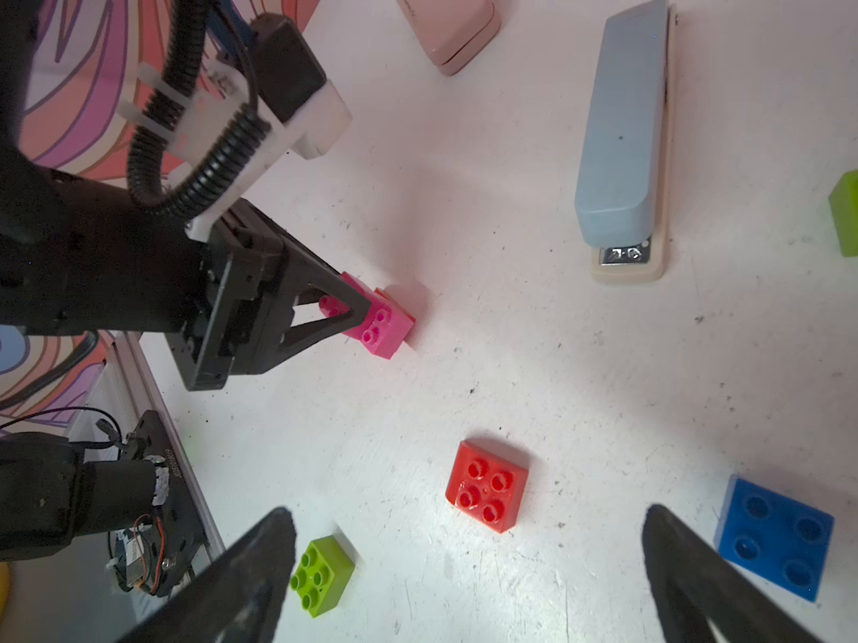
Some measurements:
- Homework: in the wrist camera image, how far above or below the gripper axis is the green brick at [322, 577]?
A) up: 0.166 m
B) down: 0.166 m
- B) down: 0.166 m
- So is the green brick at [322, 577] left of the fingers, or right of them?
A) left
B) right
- A) left
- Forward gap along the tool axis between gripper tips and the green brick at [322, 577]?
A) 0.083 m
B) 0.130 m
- A) 0.083 m
